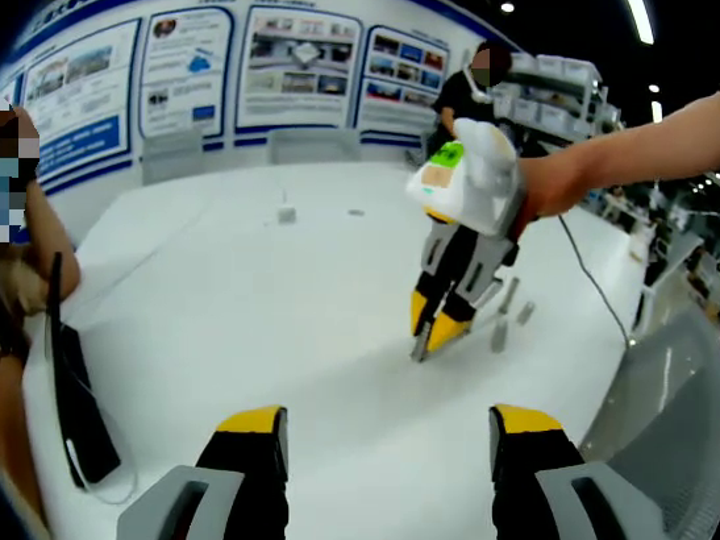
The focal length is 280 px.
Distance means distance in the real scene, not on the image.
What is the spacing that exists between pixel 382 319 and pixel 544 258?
472mm

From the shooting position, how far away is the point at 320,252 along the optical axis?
0.468 meters

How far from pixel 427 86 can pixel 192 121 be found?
2.148 meters

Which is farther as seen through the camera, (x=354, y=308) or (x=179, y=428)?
(x=354, y=308)

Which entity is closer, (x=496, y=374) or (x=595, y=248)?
(x=496, y=374)

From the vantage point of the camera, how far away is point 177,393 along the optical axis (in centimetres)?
21.3

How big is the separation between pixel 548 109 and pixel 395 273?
266.2 centimetres

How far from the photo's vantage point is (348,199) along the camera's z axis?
72.2 cm

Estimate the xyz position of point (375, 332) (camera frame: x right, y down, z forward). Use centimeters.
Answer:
(1.8, 7.3, 32.0)

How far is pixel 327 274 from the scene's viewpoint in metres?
0.411

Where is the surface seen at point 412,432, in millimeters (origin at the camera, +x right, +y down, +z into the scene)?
(44, 144, 214)

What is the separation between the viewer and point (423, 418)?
0.745 feet

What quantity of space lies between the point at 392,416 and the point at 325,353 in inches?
3.87

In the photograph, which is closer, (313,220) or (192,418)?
(192,418)

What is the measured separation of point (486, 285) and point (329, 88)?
7.579 feet

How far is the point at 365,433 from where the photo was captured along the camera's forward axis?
0.211m

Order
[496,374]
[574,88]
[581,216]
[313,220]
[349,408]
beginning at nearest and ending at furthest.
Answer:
[349,408], [496,374], [313,220], [581,216], [574,88]

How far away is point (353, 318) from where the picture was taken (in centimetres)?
33.7

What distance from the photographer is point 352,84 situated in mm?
1991

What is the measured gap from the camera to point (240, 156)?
1903 mm

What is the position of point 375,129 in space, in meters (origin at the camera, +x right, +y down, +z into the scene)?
(0.124, -1.293, 2.345)

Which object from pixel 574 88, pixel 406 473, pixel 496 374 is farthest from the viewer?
pixel 574 88

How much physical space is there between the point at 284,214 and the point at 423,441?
1.480ft
